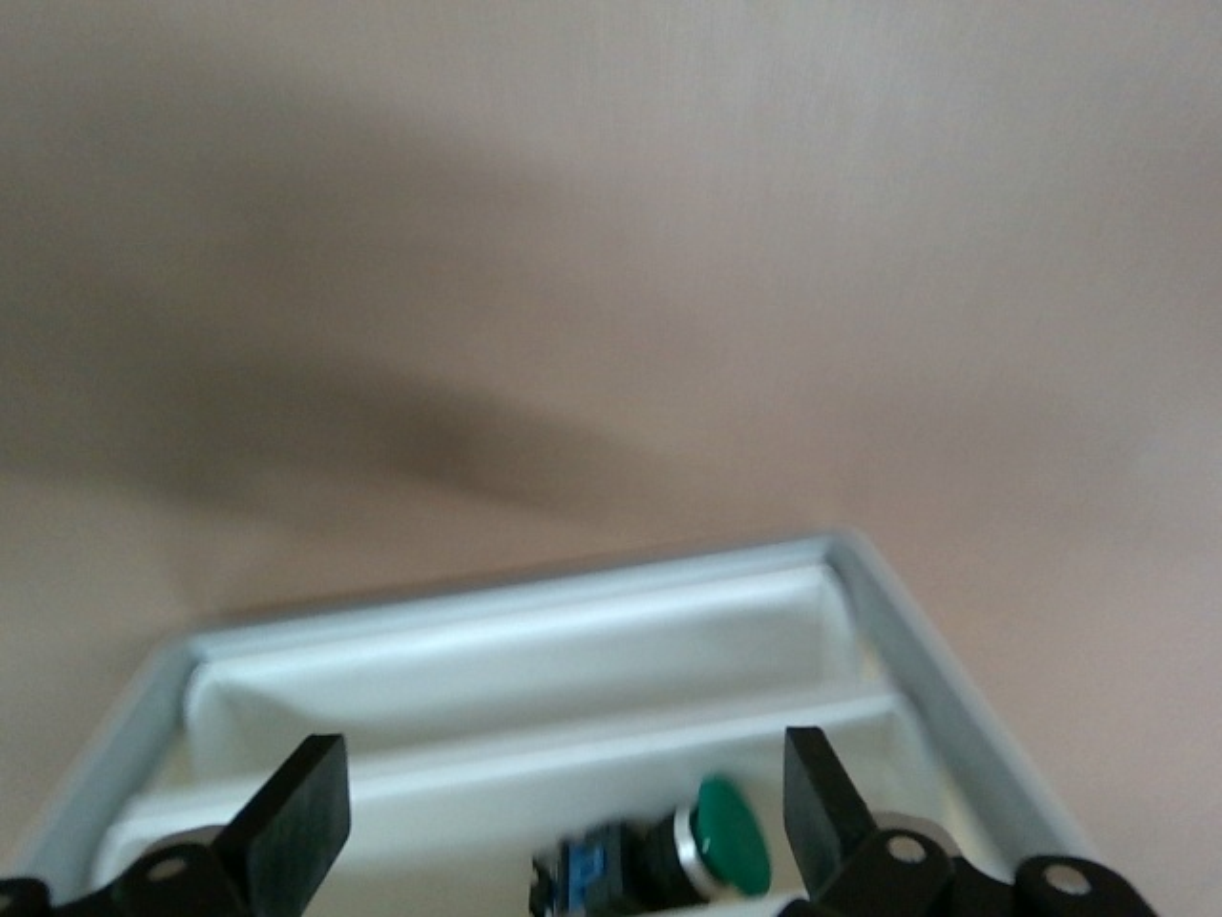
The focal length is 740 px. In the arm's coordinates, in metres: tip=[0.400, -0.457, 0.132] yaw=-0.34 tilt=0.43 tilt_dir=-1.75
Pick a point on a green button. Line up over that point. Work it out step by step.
Green button: at (728, 831)
Spot straight below the gripper: (561, 453)
Error right in the picture ≈ 0.046 m
Error up in the picture ≈ -0.080 m
Picture right, in the arm's axes = (cos(yaw), sin(yaw)) = (cos(-0.34), sin(-0.34)) = (0.943, -0.333)
Picture up, in the arm's axes = (-sin(yaw), cos(yaw)) = (0.333, 0.943)
Move = error right × picture right + error up × picture up = 0.046 × (0.943, -0.333) + (-0.080) × (0.333, 0.943) = (0.017, -0.091) m
New position = tip + move = (0.400, -0.457) + (0.017, -0.091) = (0.417, -0.548) m
Length of the move = √(0.017² + (-0.091)²) = 0.093 m
Lined up before moving (within 0.02 m)? 0.093 ≥ 0.02, so no
